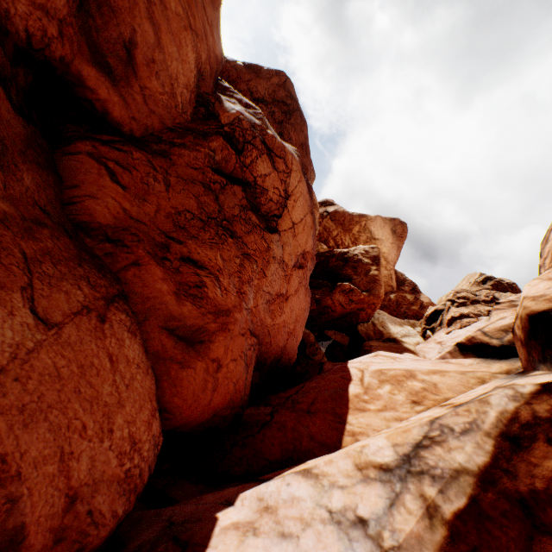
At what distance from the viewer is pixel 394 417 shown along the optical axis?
29.4 feet

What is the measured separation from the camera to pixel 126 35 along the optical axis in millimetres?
9734

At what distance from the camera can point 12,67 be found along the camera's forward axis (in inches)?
292

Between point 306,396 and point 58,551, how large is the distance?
8.22 m

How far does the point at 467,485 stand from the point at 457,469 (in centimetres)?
22

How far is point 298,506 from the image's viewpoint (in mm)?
5227

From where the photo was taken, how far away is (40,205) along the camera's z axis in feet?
20.8

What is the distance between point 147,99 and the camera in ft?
34.8

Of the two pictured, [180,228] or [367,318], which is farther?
[367,318]

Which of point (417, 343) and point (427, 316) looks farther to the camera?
point (427, 316)

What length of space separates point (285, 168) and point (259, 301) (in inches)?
331

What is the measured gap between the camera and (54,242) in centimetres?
593

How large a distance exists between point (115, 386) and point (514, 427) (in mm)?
7382

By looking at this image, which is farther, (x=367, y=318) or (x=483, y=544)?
(x=367, y=318)

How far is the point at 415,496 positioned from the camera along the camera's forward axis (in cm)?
448

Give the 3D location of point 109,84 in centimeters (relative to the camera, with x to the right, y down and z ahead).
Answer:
(-559, -646, 929)

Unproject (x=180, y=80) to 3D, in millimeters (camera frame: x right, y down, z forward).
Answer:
(-4149, -8505, 12016)

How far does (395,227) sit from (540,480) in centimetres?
5358

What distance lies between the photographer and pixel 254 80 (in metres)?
34.4

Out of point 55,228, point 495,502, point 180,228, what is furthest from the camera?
point 180,228

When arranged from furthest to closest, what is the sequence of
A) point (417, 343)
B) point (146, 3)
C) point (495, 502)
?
1. point (417, 343)
2. point (146, 3)
3. point (495, 502)

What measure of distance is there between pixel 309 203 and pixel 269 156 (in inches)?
180

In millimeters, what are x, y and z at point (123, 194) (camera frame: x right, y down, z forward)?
(-4512, -2416, 8180)
